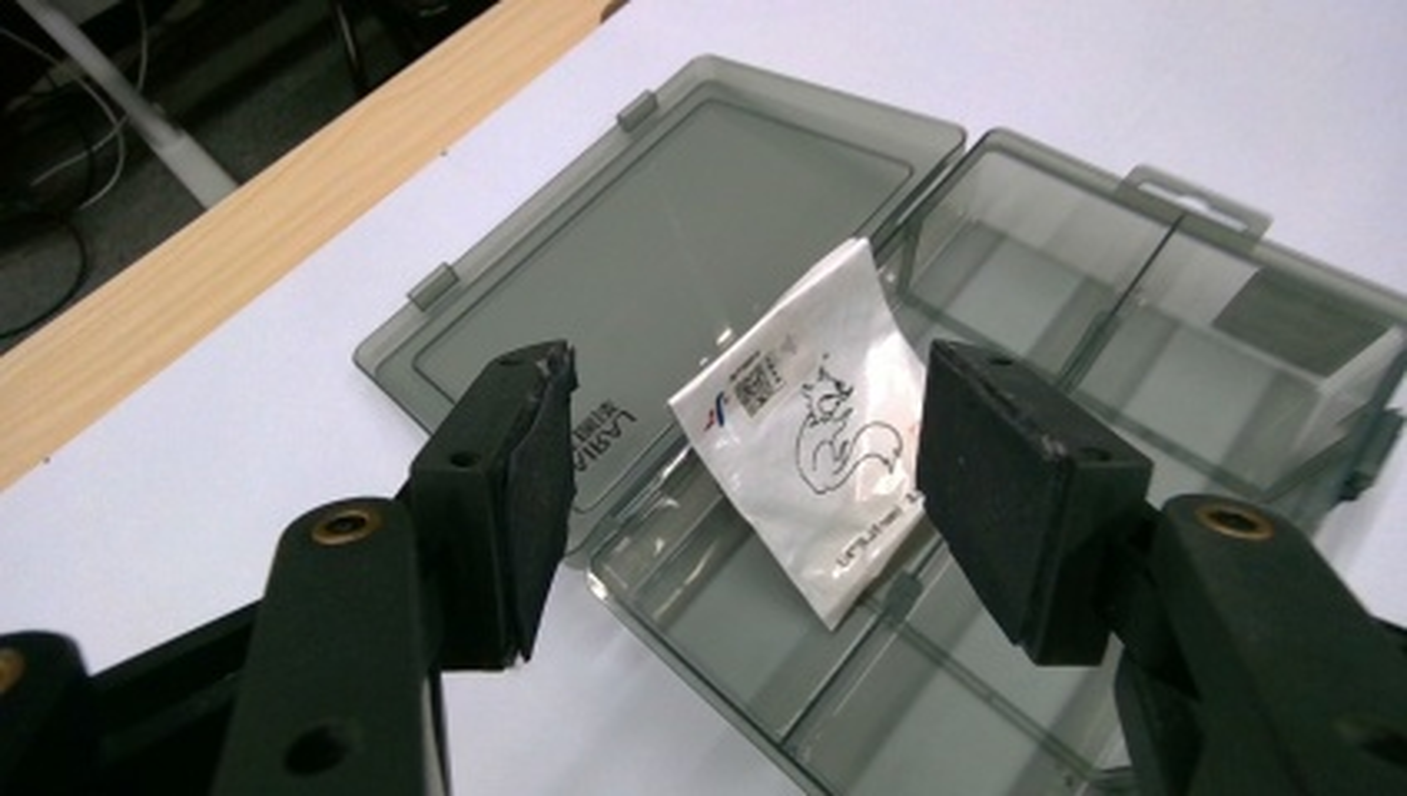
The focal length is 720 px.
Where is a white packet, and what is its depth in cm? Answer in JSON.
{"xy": [798, 412], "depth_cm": 20.2}
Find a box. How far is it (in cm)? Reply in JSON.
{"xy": [1222, 346], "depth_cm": 23.2}
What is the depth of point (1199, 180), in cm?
26.8
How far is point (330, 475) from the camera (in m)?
0.247
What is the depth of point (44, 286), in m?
1.176
